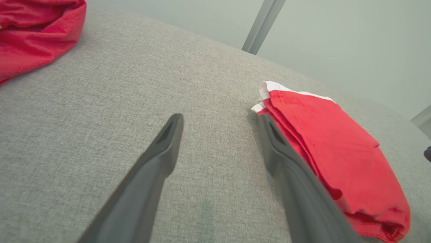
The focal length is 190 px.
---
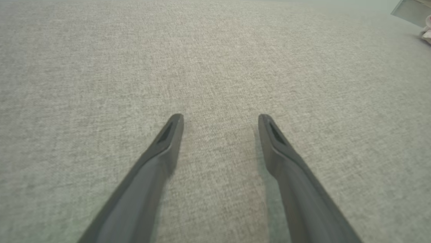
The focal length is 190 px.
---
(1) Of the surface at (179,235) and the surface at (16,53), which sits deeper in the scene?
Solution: Out of the surface at (179,235) and the surface at (16,53), the one further from the camera is the surface at (16,53).
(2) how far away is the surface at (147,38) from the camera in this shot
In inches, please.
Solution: The distance from the camera to the surface at (147,38) is 5.9 in.
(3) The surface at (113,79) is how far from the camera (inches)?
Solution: The z-distance from the camera to the surface at (113,79) is 4.5 in.
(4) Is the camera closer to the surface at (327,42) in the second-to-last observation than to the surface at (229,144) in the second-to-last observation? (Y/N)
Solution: N.
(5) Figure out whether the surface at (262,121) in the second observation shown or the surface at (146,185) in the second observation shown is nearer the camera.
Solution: Depth-wise, of the surface at (146,185) in the second observation shown and the surface at (262,121) in the second observation shown, the nearer is the surface at (146,185) in the second observation shown.
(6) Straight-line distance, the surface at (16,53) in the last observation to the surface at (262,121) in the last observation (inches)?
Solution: The surface at (262,121) in the last observation lies at a distance from the surface at (16,53) in the last observation of about 6.6 in.
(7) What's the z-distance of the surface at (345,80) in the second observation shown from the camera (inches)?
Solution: The surface at (345,80) in the second observation shown sits 6.0 in from the camera.
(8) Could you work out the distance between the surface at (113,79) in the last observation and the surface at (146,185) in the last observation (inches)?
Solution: The surface at (113,79) in the last observation and the surface at (146,185) in the last observation are 3.1 in apart.
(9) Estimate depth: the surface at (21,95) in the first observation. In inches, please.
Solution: The camera's distance to the surface at (21,95) in the first observation comes out to 6.1 in.
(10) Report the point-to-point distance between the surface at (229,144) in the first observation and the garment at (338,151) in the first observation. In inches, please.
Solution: A string stretched from the surface at (229,144) in the first observation to the garment at (338,151) in the first observation would measure 4.4 in.
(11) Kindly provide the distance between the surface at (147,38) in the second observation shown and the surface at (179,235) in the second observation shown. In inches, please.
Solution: The actual distance between the surface at (147,38) in the second observation shown and the surface at (179,235) in the second observation shown is close to 5.6 in.
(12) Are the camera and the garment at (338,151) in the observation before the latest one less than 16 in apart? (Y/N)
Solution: Y.
